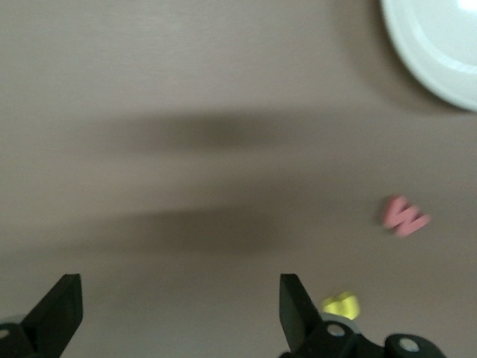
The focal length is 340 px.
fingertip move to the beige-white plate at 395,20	right 14.0 centimetres, then up 14.6 centimetres, then forward 7.3 centimetres
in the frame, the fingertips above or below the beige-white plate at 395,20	below
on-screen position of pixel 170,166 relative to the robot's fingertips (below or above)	above
